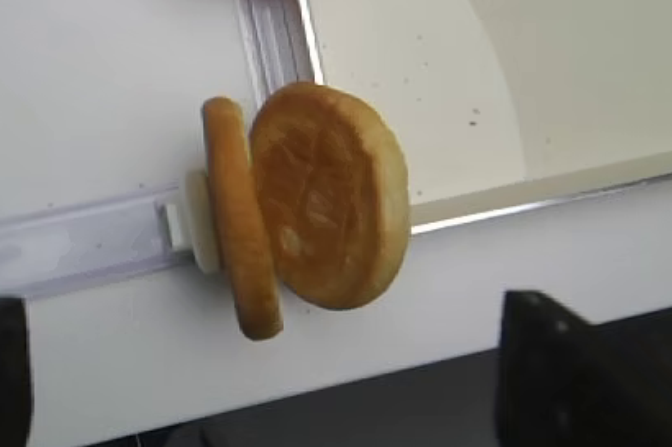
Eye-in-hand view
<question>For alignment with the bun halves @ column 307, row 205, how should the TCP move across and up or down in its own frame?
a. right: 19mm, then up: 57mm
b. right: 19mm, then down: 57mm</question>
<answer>b</answer>
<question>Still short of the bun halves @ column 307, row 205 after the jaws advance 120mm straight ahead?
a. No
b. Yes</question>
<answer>b</answer>
